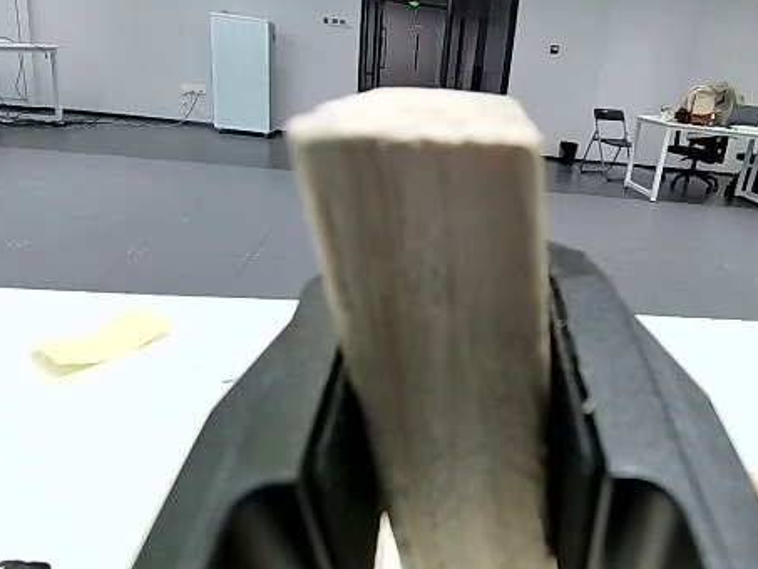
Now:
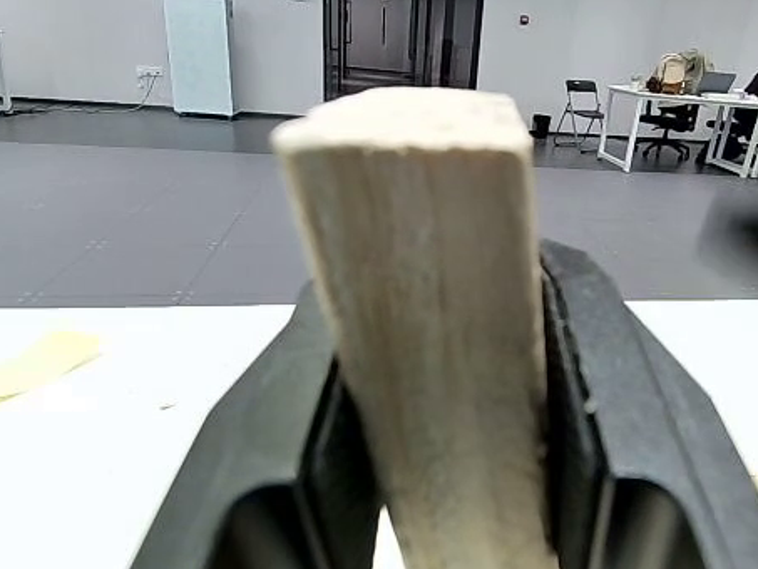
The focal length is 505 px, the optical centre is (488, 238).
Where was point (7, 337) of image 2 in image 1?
[82, 316]
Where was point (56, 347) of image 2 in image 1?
[126, 326]
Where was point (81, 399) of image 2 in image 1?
[150, 371]
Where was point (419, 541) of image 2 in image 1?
on the gripper
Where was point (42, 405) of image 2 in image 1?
[116, 375]
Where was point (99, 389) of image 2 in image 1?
[166, 364]
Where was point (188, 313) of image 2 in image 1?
[243, 304]
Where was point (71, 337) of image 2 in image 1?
[139, 318]
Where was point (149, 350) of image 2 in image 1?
[210, 333]
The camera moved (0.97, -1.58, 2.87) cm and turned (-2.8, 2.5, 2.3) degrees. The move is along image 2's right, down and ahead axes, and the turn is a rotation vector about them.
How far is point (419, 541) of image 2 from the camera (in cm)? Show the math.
Same point in image 1: it moves with the camera, so can't triangulate
Depth by eye ≈ 7.2 cm
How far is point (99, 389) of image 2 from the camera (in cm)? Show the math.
Same point in image 1: (166, 364)
Lens distortion: small
With the camera's turn undone = (166, 364) rotated by (2.8, -2.5, -2.3) degrees = (143, 355)
Parallax in x = 143 − 99 = 44 px
Pixels from centre = 143 − 488 = -345 px
Depth = (focal length × move right − pixels from centre × move ahead) / parallax = (505 × 0.97 − (-345) × 2.87) / 44 = (489.85 − (-990.15)) / 44 = 1480 / 44 = 33.6 cm
